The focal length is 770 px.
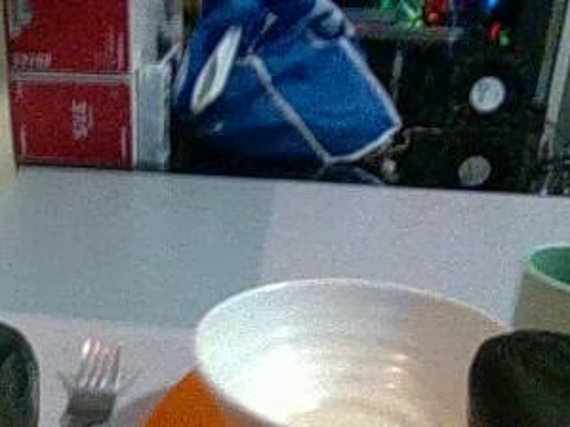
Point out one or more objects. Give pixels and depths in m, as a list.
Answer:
- bowl (344, 384): 0.377 m

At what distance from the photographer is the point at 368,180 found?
3.091 feet

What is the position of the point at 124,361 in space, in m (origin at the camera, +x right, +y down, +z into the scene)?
(-0.094, 0.087, 0.439)

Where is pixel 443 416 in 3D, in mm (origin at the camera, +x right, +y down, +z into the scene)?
(70, 91, 345)

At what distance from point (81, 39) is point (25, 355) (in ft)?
2.622

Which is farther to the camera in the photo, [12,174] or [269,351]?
[12,174]

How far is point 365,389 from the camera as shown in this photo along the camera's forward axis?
0.374 meters

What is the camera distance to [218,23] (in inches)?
35.85

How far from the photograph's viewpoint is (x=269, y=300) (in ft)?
1.282

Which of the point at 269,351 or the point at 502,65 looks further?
the point at 502,65

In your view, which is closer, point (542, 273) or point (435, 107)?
point (542, 273)

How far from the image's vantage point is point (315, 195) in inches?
31.64

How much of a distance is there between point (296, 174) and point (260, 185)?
0.120 meters

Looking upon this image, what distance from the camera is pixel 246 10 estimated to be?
91.2cm

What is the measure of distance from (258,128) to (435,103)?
0.321 meters

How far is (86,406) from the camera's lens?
38.9 cm

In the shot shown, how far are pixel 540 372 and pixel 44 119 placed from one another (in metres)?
0.837

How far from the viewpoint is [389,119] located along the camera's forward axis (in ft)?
3.096
